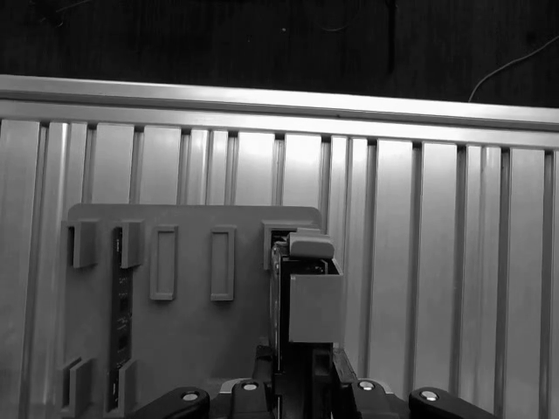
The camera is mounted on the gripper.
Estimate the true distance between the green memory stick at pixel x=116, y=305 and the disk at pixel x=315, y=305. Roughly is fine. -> roughly 19 centimeters
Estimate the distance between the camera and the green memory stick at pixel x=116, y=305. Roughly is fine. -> roughly 26 centimeters
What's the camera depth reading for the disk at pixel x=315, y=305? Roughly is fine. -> roughly 13 centimeters
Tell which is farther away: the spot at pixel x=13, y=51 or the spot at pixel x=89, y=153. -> the spot at pixel x=13, y=51
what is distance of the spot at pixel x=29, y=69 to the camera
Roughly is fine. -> roughly 111 centimeters
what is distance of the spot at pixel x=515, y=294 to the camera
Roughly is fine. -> roughly 30 centimeters
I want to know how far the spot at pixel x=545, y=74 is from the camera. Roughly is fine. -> roughly 119 centimeters
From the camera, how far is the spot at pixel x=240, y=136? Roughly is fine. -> roughly 29 centimeters
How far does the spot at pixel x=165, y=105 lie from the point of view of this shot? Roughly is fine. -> roughly 29 centimeters
